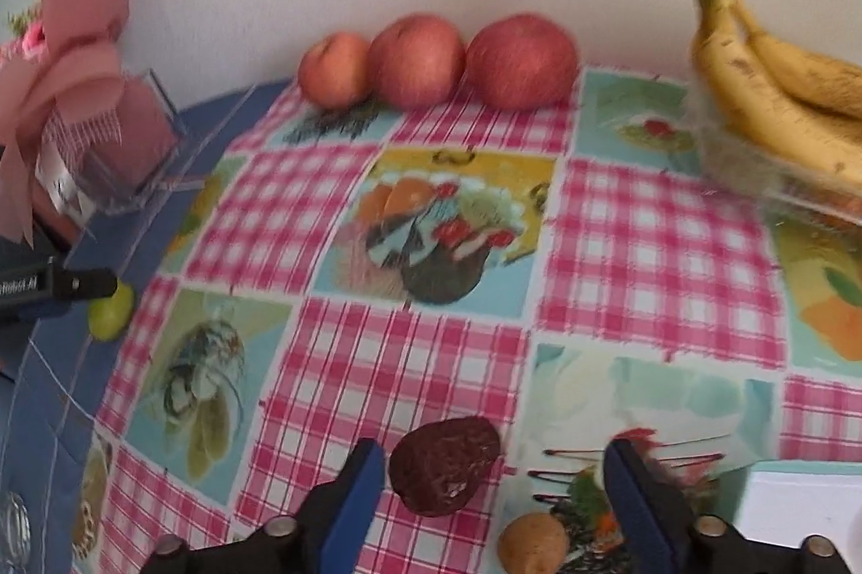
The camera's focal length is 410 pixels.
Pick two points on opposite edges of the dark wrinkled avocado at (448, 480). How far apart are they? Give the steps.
True span ≈ 3.5 cm
Opposite edges: (438, 421), (454, 514)
Span in the image = √((454 - 438)² + (514 - 421)²) = 94 px
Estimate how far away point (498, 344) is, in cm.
18.0
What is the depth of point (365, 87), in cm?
27.0
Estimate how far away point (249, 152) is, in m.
0.28
